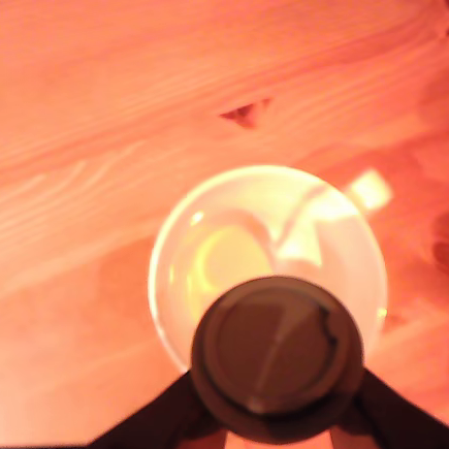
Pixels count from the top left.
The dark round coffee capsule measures 3.5 centimeters across.
